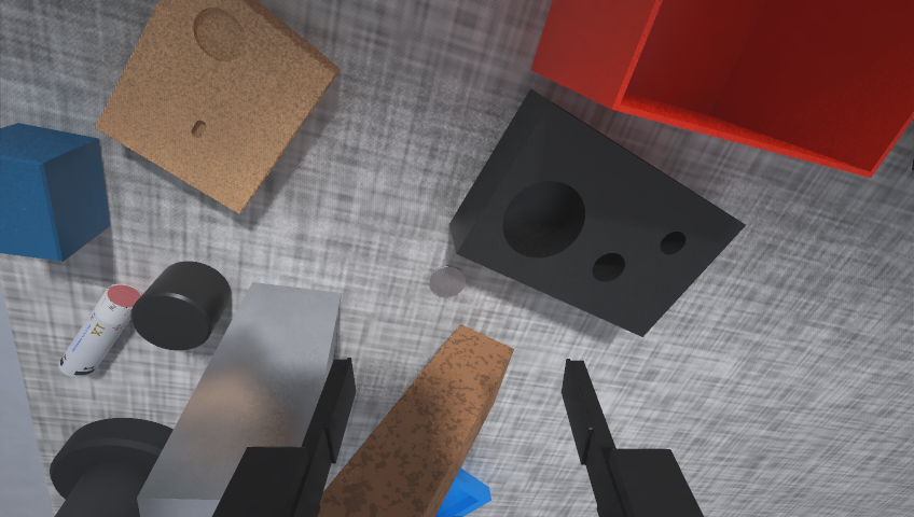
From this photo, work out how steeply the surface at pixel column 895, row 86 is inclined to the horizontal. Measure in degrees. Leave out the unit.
90
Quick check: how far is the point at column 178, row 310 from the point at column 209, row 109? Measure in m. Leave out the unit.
0.105
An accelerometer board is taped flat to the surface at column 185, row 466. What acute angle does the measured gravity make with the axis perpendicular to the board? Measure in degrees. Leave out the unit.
90
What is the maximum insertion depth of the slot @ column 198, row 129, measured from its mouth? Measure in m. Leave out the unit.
0.003
